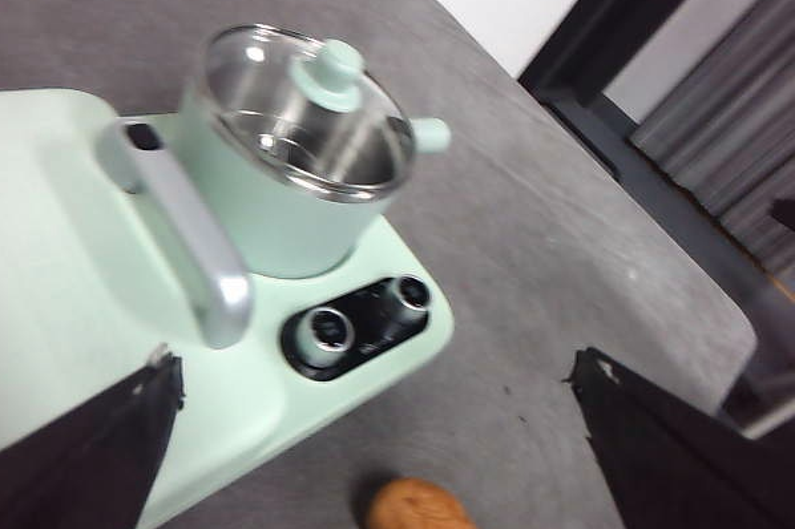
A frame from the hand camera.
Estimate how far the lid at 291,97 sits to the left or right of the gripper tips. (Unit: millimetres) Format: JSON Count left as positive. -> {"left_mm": 58}
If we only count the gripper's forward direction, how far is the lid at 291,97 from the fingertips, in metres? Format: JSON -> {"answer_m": 0.287}
